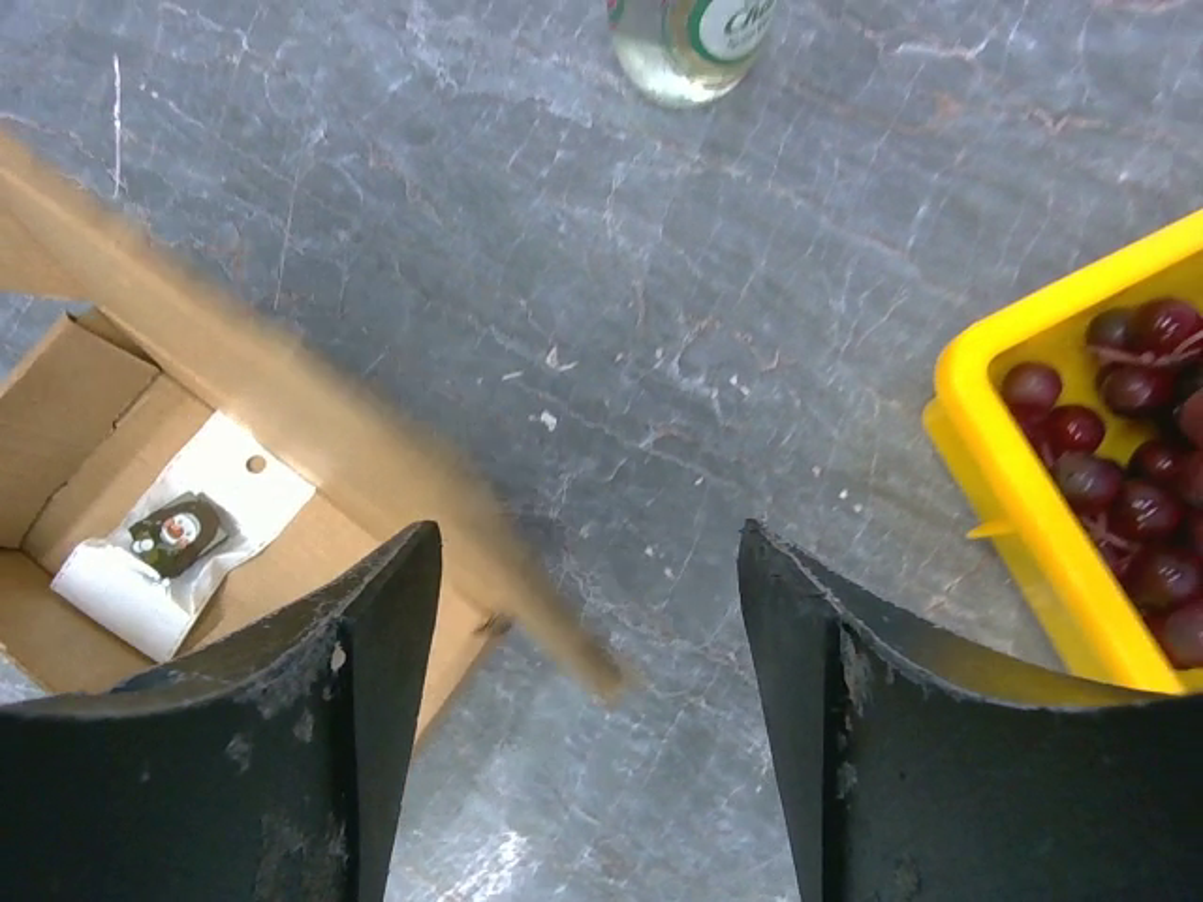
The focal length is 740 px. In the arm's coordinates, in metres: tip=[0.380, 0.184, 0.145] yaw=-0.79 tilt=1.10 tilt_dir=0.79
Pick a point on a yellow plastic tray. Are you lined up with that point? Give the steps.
Yellow plastic tray: at (1100, 637)
Going straight down, the gripper lands at: (593, 574)
Gap right in the picture ≈ 0.149 m
Gap up in the picture ≈ -0.023 m
Picture right, in the arm's axes = (cos(yaw), sin(yaw)) = (cos(-0.79), sin(-0.79)) = (0.704, -0.710)
Picture up, in the arm's axes = (-sin(yaw), cos(yaw)) = (0.710, 0.704)
Move = gap right × picture right + gap up × picture up = 0.149 × (0.704, -0.710) + (-0.023) × (0.710, 0.704) = (0.089, -0.122) m
New position = tip + move = (0.380, 0.184) + (0.089, -0.122) = (0.469, 0.062) m
Length of the move = √(0.089² + (-0.122)²) = 0.151 m
Lined up (within 0.02 m)? 0.151 ≥ 0.02, so no
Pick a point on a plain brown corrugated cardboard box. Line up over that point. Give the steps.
Plain brown corrugated cardboard box: at (126, 376)
Going straight down, the gripper lands at: (593, 574)
Gap right in the picture ≈ -0.176 m
Gap up in the picture ≈ 0.074 m
Picture right, in the arm's axes = (cos(yaw), sin(yaw)) = (cos(-0.79), sin(-0.79)) = (0.704, -0.710)
Picture up, in the arm's axes = (-sin(yaw), cos(yaw)) = (0.710, 0.704)
Move = gap right × picture right + gap up × picture up = -0.176 × (0.704, -0.710) + 0.074 × (0.710, 0.704) = (-0.071, 0.177) m
New position = tip + move = (0.380, 0.184) + (-0.071, 0.177) = (0.309, 0.361) m
Length of the move = √((-0.071)² + 0.177²) = 0.191 m
Lined up to begin with (within 0.02 m)? 0.191 ≥ 0.02, so no
